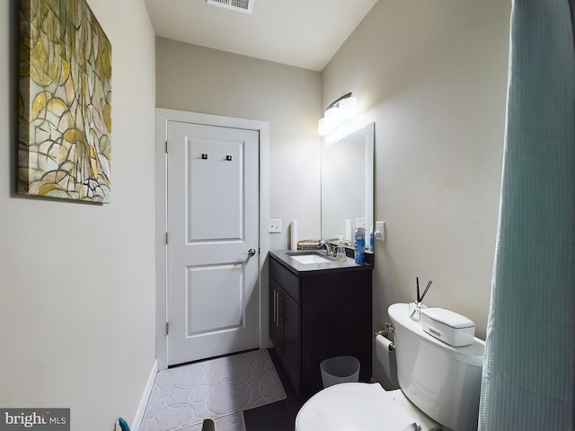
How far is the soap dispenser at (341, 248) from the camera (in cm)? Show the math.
Edge pixels: (341, 236), (341, 261)
Real size: about 19.0 cm
Size in pixels = 261 - 236 = 25 px
Focal length: about 230 px
Distance = focal length * real size / size in pixels = 230 * 19.0 / 25 = 174.8 cm
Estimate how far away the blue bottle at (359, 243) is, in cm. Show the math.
Edge pixels: (359, 226), (359, 264)
Real size: about 26.0 cm
Size in pixels = 264 - 226 = 38 px
Distance = focal length * real size / size in pixels = 230 * 26.0 / 38 = 157.4 cm
